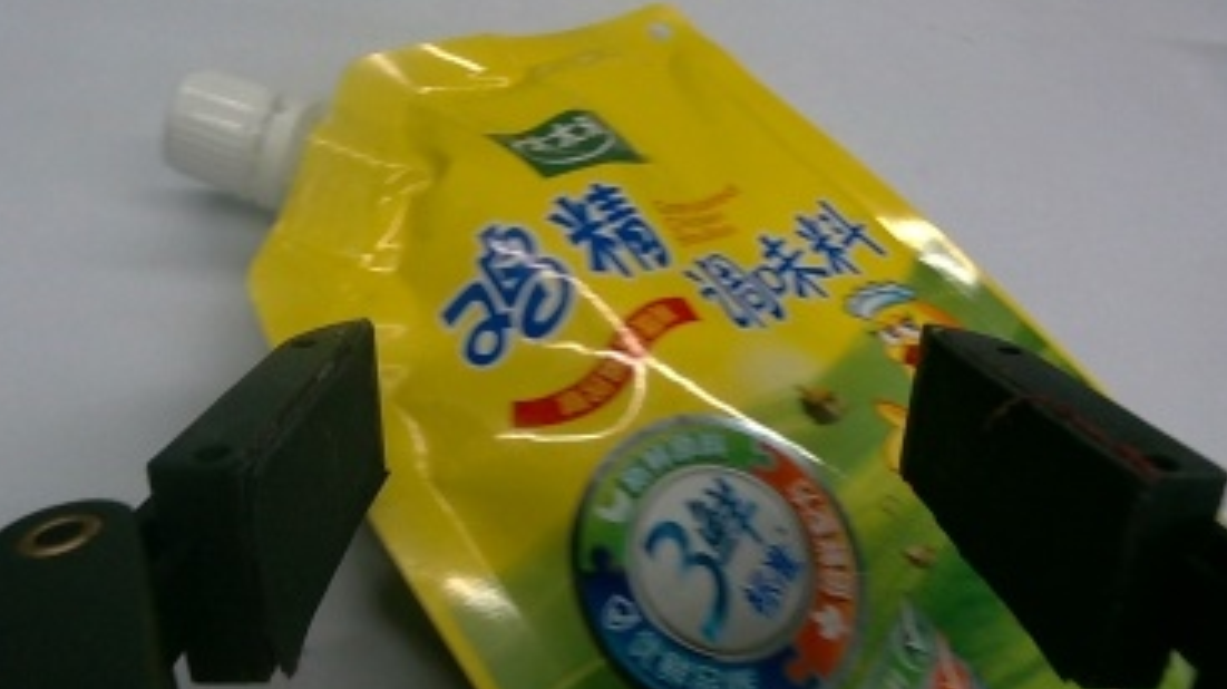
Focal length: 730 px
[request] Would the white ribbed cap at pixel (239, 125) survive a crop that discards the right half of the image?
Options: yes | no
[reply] yes
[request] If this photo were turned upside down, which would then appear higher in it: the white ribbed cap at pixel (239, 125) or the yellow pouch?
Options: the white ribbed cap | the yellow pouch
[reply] the yellow pouch
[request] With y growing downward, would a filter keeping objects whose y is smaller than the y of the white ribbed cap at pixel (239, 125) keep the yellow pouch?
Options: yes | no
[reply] no
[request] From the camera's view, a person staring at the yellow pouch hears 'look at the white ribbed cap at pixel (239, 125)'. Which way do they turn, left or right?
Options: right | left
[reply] left
